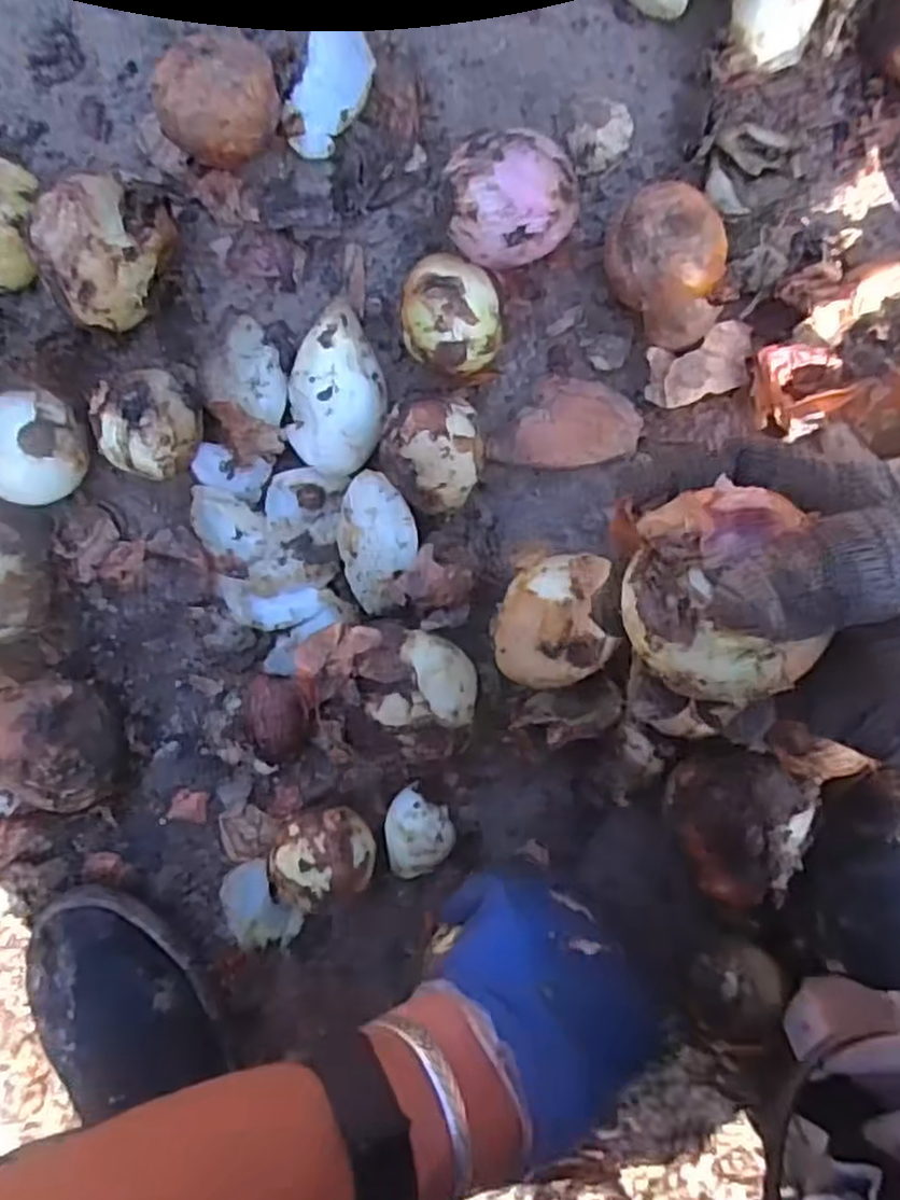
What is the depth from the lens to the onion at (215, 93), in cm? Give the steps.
Edges: (215, 35), (215, 169)
Real size across the line of sight ≈ 6.6 cm
Size in the image = 169 - 35 = 134 px
Focal length ≈ 790 px
Depth = focal length * real size / size in the image = 790 * 6.6 / 134 = 38.9 cm
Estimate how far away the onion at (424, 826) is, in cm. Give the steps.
Edges: (413, 784), (413, 879)
Real size across the line of sight ≈ 5.4 cm
Size in the image = 879 - 784 = 95 px
Depth = focal length * real size / size in the image = 790 * 5.4 / 95 = 44.9 cm
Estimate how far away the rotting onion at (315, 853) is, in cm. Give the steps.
Edges: (266, 861), (376, 861)
Real size across the line of sight ≈ 6.0 cm
Size in the image = 376 - 266 = 110 px
Depth = focal length * real size / size in the image = 790 * 6.0 / 110 = 43.1 cm
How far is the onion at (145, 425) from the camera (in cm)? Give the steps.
Edges: (90, 423), (203, 423)
Real size across the line of sight ≈ 6.0 cm
Size in the image = 203 - 90 = 113 px
Depth = focal length * real size / size in the image = 790 * 6.0 / 113 = 41.9 cm
